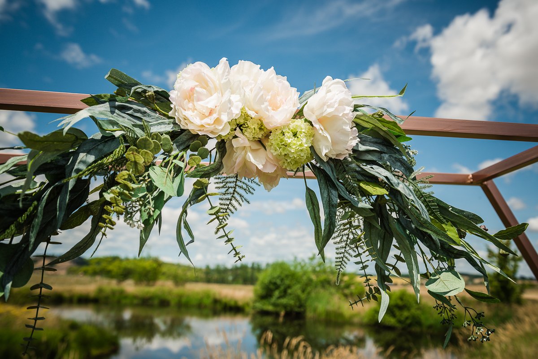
(1) If I drew a straight line from the cream peony flower at (331, 119) to pixel (76, 163), how long would it be in centimeters?
Solution: 37.5
(2) For this image, determine the depth of the cream peony flower at (331, 119). Report lengths in centimeters.
Solution: 58.8
(3) What is the distance between the camera and the dark green leaf at (327, 204) in centimeters?
Solution: 58.9
(4) What distance is there between the dark green leaf at (327, 204) and pixel (349, 177) in centimeters?
Solution: 5.8
